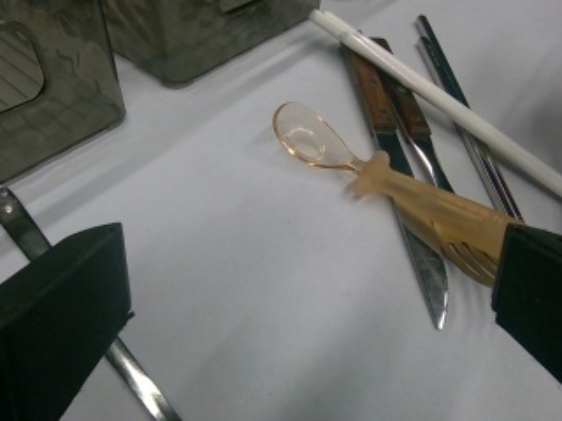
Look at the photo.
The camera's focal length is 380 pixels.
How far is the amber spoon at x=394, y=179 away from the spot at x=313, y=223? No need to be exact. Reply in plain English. Straight-line distance, the amber spoon at x=394, y=179 to the spot at x=313, y=223: 4 centimetres.
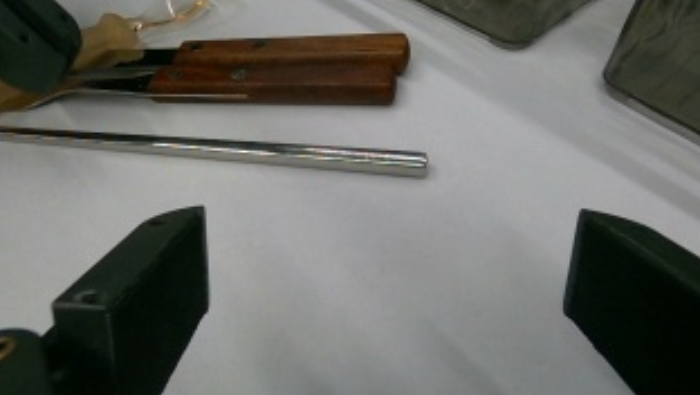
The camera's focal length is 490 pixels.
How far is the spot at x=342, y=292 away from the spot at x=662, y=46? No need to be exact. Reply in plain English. Straight-line distance, the spot at x=342, y=292 to the spot at x=662, y=46: 13 centimetres.
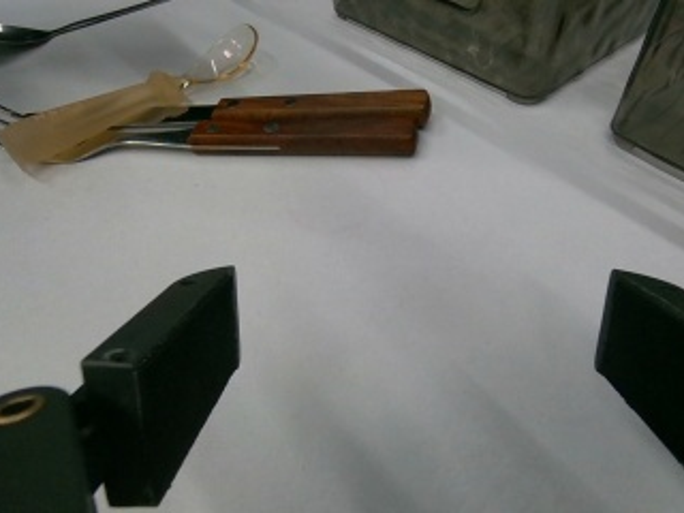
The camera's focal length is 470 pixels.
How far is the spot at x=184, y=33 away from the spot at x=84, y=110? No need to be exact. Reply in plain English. Straight-line distance, the spot at x=184, y=33 to the spot at x=84, y=110: 11 centimetres.
